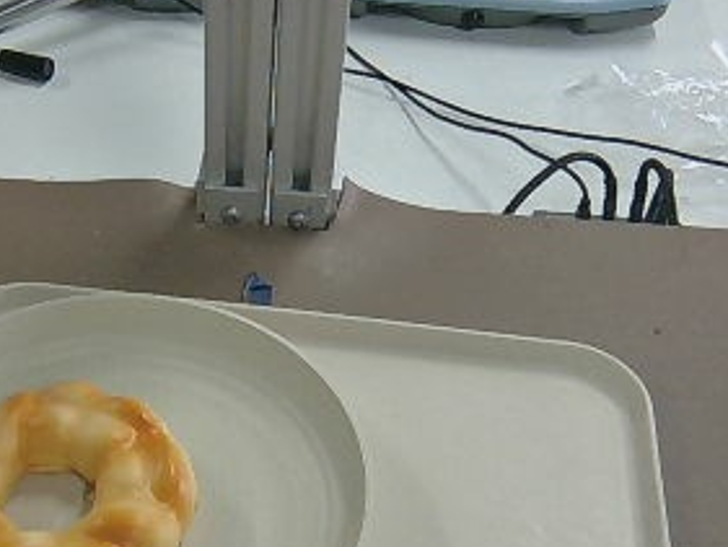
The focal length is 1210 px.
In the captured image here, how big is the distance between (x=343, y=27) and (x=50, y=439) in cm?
21.3

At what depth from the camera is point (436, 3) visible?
3.070 ft

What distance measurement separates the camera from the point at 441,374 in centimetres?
53.5

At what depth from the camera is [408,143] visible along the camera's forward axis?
0.84m

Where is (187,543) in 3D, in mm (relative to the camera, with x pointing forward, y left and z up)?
(447, 67, -102)

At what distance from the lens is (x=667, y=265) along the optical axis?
60.8cm

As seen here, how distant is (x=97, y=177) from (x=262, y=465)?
363 millimetres

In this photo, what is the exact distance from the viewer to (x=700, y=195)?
819 millimetres

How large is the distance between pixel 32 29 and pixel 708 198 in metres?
0.50

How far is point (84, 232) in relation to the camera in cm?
58.7

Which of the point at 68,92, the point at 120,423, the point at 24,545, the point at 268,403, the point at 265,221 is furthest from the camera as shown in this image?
the point at 68,92

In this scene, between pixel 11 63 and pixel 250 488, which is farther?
pixel 11 63

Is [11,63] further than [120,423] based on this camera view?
Yes

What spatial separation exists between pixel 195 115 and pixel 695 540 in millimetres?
490

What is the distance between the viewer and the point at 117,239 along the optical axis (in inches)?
23.05

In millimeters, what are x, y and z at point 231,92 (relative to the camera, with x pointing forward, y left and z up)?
(550, 60, 81)

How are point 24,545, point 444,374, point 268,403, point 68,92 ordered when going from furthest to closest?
point 68,92, point 444,374, point 268,403, point 24,545

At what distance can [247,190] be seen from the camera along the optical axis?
581mm

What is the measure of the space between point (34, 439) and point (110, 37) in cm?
52.0

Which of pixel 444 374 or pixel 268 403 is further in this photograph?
pixel 444 374

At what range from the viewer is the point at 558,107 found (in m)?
0.89

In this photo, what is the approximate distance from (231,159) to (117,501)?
20.0 cm

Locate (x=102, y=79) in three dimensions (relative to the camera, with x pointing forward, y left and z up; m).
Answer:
(0.868, 0.188, 0.139)
